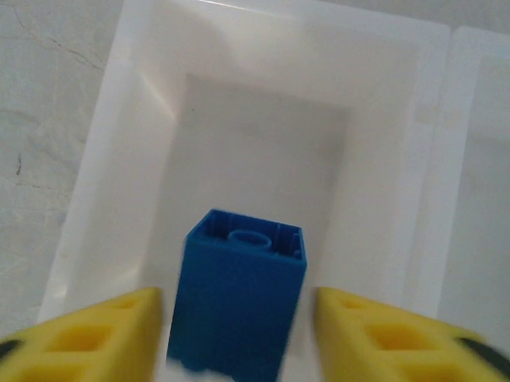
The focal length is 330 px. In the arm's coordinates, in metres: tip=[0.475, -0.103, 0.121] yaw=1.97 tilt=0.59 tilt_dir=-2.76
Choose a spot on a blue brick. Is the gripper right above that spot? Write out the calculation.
Blue brick: pixel (240, 297)
Going straight down, the gripper lands at: (237, 305)
Offset right in the image ≈ 0.001 m
Offset up in the image ≈ 0.004 m
Image right, in the arm's axes = (cos(yaw), sin(yaw)) = (cos(1.97), sin(1.97)) = (-0.389, 0.921)
Image up, in the arm's axes = (-sin(yaw), cos(yaw)) = (-0.921, -0.389)
Move = offset right * image right + offset up * image up = 0.001 * (-0.389, 0.921) + 0.004 * (-0.921, -0.389) = (-0.004, -0.001) m
Target = tip + move = (0.475, -0.103) + (-0.004, -0.001) = (0.471, -0.104) m
Length of the move = sqrt((-0.004)^2 + (-0.001)^2) = 0.004 m
Lined up (within 0.02 m)? 0.004 < 0.02, so yes
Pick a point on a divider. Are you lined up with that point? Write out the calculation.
Divider: pixel (438, 147)
Going straight down, the gripper lands at: (237, 305)
Offset right in the image ≈ 0.071 m
Offset up in the image ≈ 0.049 m
Image right, in the arm's axes = (cos(yaw), sin(yaw)) = (cos(1.97), sin(1.97)) = (-0.389, 0.921)
Image up, in the arm's axes = (-sin(yaw), cos(yaw)) = (-0.921, -0.389)
Move = offset right * image right + offset up * image up = 0.071 * (-0.389, 0.921) + 0.049 * (-0.921, -0.389) = (-0.073, 0.046) m
Target = tip + move = (0.475, -0.103) + (-0.073, 0.046) = (0.402, -0.057) m
Length of the move = sqrt((-0.073)^2 + 0.046^2) = 0.086 m
Lined up (within 0.02 m)? 0.086 >= 0.02, so no
